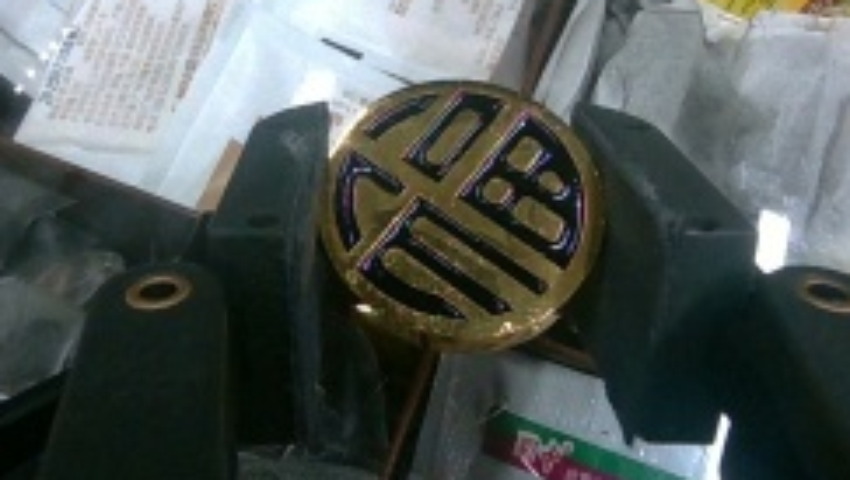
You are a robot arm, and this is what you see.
how wide the round gold medallion is, in cm? Leave out the unit.
Answer: 3.2
